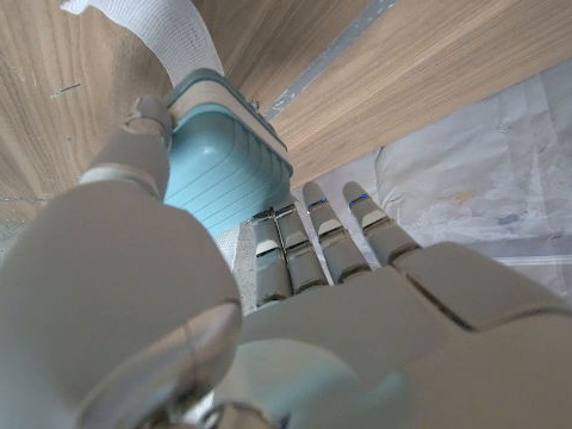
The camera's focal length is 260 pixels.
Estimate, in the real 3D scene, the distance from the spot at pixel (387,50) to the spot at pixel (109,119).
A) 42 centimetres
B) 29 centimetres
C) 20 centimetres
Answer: B)
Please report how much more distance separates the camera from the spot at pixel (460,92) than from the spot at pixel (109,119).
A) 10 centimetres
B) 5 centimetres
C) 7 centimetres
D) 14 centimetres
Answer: C)
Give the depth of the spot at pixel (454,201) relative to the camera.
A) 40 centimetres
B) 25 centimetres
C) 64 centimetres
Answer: A)
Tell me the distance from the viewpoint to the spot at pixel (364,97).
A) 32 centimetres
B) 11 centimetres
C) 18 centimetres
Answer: A)
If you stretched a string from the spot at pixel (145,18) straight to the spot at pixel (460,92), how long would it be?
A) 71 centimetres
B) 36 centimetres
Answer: B)
